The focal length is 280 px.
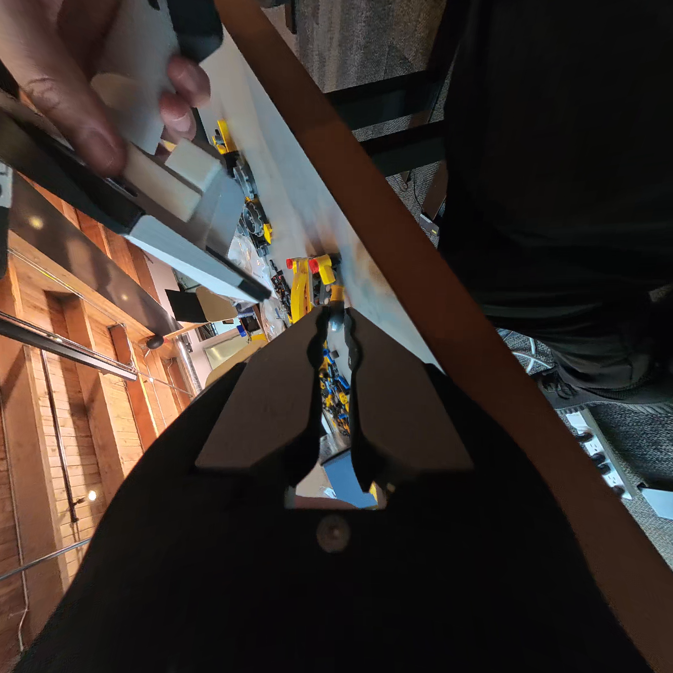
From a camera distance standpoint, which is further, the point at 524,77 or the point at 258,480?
the point at 524,77

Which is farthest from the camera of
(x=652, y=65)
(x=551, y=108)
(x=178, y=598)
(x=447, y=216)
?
(x=447, y=216)

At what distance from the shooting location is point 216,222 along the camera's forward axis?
181 mm

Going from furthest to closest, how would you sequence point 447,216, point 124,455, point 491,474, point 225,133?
point 124,455
point 225,133
point 447,216
point 491,474

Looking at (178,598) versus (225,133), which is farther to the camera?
(225,133)

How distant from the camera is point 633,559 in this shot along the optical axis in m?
0.093

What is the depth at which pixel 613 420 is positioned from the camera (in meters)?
0.732

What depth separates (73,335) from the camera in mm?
4640

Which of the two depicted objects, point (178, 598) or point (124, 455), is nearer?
point (178, 598)

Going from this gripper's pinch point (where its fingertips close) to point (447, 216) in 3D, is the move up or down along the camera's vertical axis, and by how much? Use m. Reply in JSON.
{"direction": "up", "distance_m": 0.075}

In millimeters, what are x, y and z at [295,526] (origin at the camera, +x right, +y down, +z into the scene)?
(-7, 34, 51)

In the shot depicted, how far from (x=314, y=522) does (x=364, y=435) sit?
24 millimetres

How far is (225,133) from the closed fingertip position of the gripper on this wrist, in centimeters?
31.0

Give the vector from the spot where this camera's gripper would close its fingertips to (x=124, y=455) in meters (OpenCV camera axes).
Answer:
(-3.429, 1.947, 4.417)

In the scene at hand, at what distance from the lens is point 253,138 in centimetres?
23.7

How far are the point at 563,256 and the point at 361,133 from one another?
4.108ft

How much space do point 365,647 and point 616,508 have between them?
0.111 metres

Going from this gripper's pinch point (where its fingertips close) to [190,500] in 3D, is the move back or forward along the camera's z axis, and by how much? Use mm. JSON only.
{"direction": "back", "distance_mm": 94}

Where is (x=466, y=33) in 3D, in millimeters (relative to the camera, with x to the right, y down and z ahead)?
(62, -144, 135)

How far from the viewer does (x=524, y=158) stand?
0.129 metres

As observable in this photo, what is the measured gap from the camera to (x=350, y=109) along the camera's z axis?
72.5cm

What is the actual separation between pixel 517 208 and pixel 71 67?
20.2 centimetres

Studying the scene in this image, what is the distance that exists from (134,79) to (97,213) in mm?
74

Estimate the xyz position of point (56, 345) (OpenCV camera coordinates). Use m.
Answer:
(-3.525, 0.108, 3.556)

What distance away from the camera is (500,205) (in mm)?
152

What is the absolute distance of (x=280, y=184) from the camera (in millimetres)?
221

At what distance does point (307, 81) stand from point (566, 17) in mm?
130
